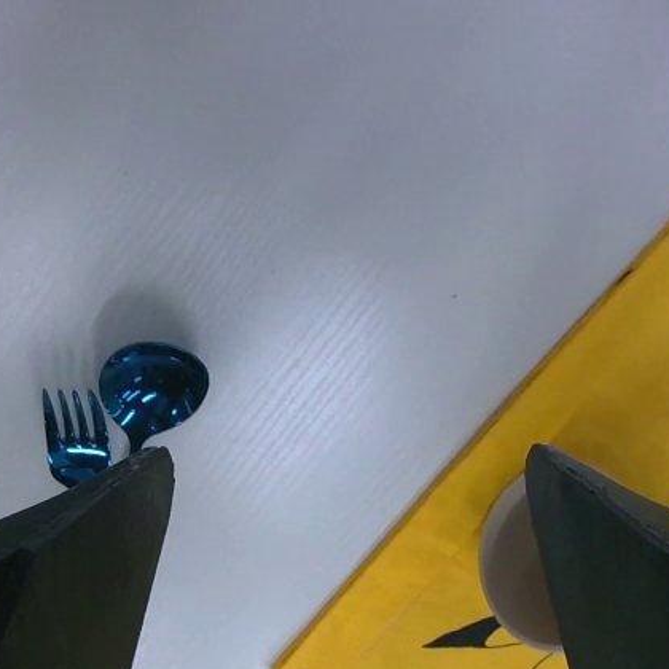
- lateral delta fingertips to the blue fork located at [75, 440]
1) 0.108 m right
2) 0.108 m left
- 2)
- Tell me how much farther the gripper must advance to line up with the blue fork located at [75, 440].
1) 0.097 m
2) 0.059 m
- 2)
